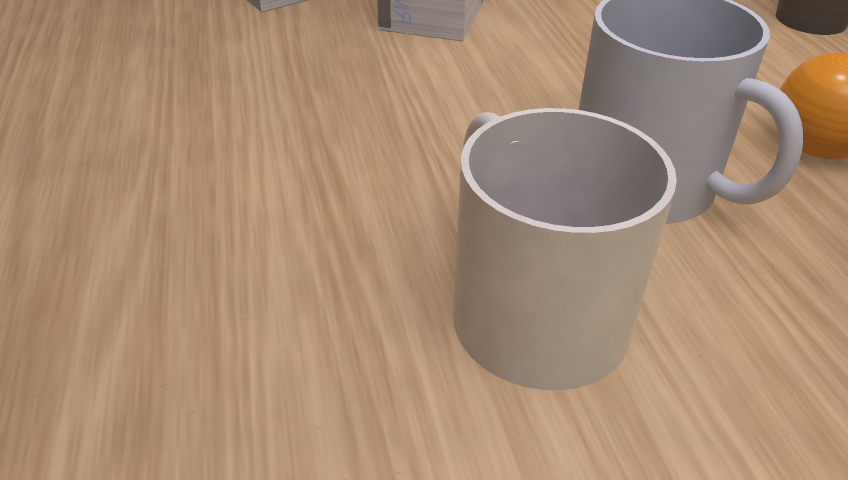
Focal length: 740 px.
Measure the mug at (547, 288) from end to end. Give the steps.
Physical span ≈ 11.7 cm
Edges: (530, 387), (579, 110)
Apparent span = √((579 - 530)² + (387 - 110)²) = 281 px
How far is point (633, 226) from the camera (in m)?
0.252
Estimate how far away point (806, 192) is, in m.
0.409
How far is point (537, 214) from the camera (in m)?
0.344
